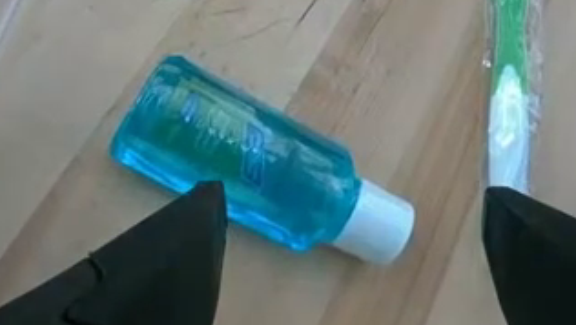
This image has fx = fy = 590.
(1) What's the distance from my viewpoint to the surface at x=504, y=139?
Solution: 0.208m
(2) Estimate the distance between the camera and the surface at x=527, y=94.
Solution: 0.210m
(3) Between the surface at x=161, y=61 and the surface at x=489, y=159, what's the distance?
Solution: 0.120m
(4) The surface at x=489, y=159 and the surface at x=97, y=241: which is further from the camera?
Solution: the surface at x=489, y=159
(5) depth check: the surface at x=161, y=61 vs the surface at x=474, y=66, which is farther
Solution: the surface at x=474, y=66
